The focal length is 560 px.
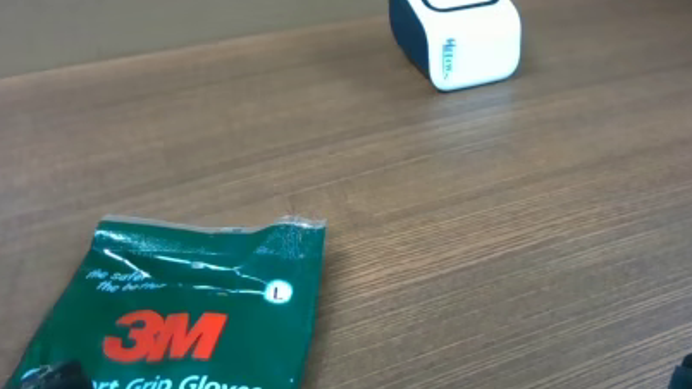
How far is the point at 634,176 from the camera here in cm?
37.5

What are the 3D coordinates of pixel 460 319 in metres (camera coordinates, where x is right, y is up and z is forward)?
(0.060, -0.066, 0.291)

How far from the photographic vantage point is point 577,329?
0.919 ft

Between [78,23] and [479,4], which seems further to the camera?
[78,23]

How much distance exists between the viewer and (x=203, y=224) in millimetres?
364

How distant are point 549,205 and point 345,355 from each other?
17.0 cm

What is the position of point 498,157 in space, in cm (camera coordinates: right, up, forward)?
(11.1, 2.7, 40.1)

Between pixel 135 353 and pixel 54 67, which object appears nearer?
pixel 135 353

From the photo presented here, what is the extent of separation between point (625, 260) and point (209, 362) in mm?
234

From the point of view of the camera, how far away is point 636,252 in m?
0.32

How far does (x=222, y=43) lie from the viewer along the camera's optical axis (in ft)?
1.91

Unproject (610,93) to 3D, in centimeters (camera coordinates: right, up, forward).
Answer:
(22.7, 8.6, 46.3)

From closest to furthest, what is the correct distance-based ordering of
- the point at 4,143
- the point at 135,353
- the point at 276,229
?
the point at 135,353
the point at 276,229
the point at 4,143

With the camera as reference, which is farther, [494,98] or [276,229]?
[494,98]

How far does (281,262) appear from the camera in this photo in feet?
1.00

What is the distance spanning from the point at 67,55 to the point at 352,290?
0.41m

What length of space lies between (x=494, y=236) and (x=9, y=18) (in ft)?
1.56

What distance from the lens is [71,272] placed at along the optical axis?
1.111 feet

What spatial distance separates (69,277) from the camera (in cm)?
33.5

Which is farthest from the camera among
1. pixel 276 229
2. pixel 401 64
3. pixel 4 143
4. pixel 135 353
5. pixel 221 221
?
pixel 401 64

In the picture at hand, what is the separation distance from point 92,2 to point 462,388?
485 mm

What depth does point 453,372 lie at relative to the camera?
26.7cm

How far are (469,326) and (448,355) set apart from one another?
0.071 feet
